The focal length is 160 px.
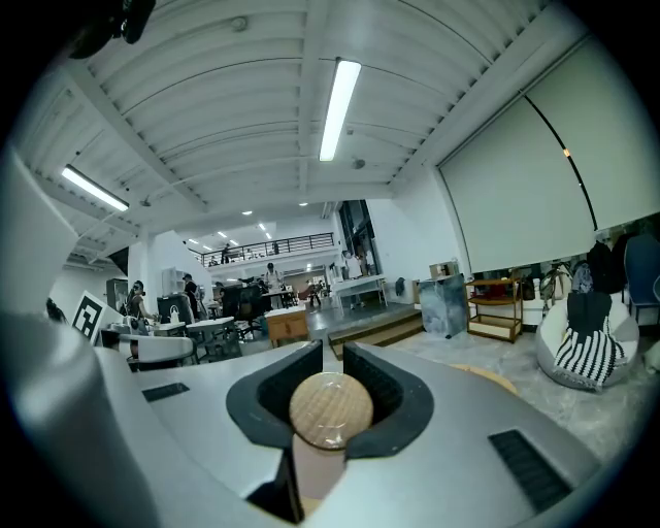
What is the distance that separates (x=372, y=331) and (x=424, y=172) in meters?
2.869

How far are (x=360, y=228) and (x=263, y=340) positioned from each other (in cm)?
468.8

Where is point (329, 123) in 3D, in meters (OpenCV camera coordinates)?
(-0.037, -1.386, 1.224)

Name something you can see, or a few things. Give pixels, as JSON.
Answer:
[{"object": "small container", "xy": [330, 410]}]

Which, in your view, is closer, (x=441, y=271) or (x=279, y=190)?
(x=441, y=271)

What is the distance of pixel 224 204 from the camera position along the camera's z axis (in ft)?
8.130

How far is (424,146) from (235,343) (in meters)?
4.571

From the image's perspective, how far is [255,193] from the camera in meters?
2.603

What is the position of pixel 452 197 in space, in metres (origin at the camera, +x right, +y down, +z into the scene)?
(1.911, -1.066, 2.029)

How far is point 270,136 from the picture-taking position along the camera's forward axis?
61.00 inches

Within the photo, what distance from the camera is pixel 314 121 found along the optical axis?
57.87 inches

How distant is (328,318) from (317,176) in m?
2.940

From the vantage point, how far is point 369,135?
180.8 centimetres

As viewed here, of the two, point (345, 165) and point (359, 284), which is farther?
point (359, 284)

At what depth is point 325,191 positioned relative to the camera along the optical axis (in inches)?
114.48

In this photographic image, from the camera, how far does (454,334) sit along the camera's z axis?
168.8cm

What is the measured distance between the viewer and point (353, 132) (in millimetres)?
1730
